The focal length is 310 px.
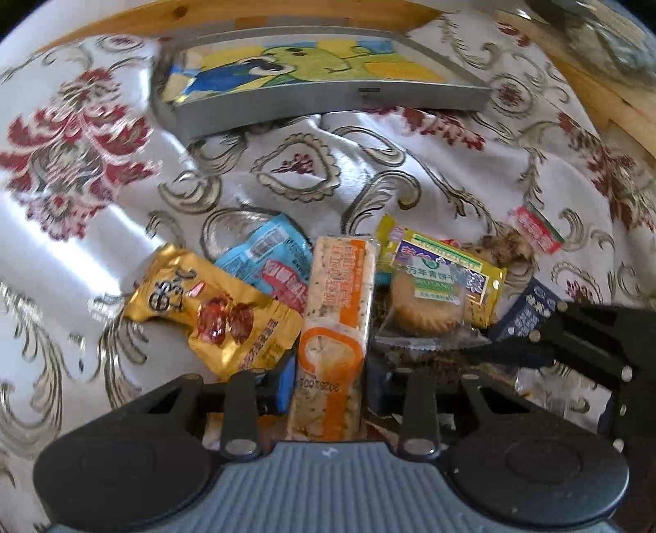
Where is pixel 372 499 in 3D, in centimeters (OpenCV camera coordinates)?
(0.8, 4.0, 4.6)

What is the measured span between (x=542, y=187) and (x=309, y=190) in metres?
0.26

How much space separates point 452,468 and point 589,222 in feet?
1.10

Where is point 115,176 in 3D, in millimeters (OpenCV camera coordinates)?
(-175, -87, 188)

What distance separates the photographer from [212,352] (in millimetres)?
145

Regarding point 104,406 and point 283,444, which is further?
point 104,406

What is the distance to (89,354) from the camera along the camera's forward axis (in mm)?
134

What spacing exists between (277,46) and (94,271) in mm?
407

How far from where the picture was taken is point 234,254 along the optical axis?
0.18 m

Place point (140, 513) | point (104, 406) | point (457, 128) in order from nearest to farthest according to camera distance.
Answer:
point (140, 513)
point (104, 406)
point (457, 128)

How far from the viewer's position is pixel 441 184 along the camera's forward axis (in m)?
0.22

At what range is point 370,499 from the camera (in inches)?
1.81

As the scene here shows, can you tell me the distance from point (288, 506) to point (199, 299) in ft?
0.45

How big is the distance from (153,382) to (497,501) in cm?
17.1

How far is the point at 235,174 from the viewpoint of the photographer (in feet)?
0.60

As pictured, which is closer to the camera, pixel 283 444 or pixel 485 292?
pixel 283 444

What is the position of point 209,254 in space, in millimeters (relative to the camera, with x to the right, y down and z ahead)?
(-80, -20, 187)

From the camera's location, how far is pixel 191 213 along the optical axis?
180 mm

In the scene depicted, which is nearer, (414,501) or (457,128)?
(414,501)

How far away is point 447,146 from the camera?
25.0 cm

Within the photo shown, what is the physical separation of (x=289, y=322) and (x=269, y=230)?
0.06m

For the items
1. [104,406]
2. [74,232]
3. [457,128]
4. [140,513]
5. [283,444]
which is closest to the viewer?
[140,513]

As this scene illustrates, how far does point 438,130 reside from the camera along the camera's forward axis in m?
0.25
